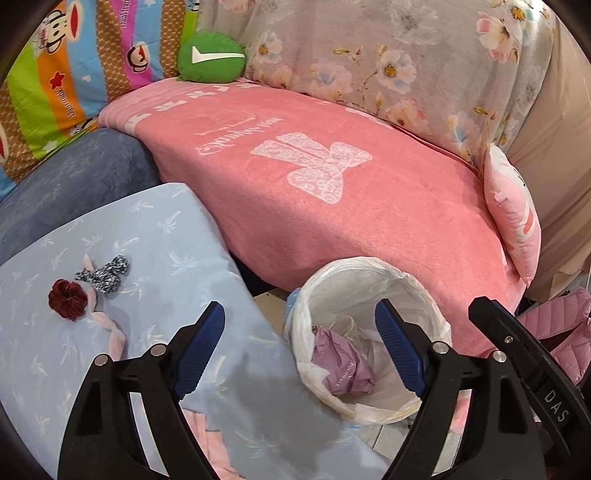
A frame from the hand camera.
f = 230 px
the spot at pixel (x=448, y=187) z-depth ... 54.3 centimetres
farther one between the spot at pixel (x=142, y=406) and the spot at pixel (x=353, y=333) ... the spot at pixel (x=353, y=333)
the spot at pixel (x=393, y=380)–the spot at pixel (x=353, y=333) distance ... 13.9 centimetres
depth reading for the spot at pixel (x=141, y=388) ... 4.9 centimetres
the spot at pixel (x=194, y=61) z distance from camera ... 72.8 centimetres
the spot at pixel (x=326, y=209) z-depth ... 37.6 centimetres
the spot at pixel (x=326, y=209) → the spot at pixel (x=142, y=406) length ... 39.9 centimetres
depth reading for the spot at pixel (x=393, y=380) ... 33.1 centimetres
